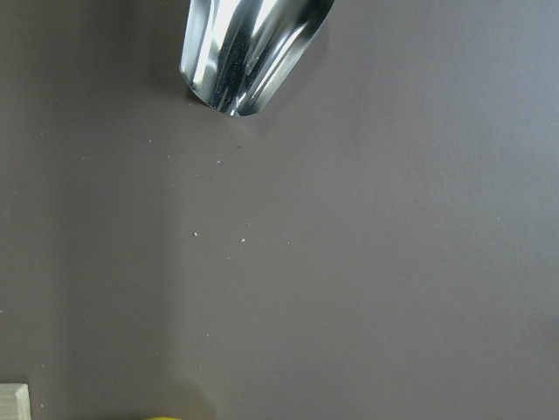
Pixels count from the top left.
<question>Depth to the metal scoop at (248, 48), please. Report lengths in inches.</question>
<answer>11.7 in.</answer>
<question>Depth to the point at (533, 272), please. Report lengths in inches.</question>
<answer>14.1 in.</answer>
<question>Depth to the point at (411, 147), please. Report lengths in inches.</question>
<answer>13.3 in.</answer>
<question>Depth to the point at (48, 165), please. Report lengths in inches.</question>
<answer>12.6 in.</answer>
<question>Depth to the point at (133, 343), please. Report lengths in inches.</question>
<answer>13.5 in.</answer>
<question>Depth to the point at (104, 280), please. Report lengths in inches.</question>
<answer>13.2 in.</answer>
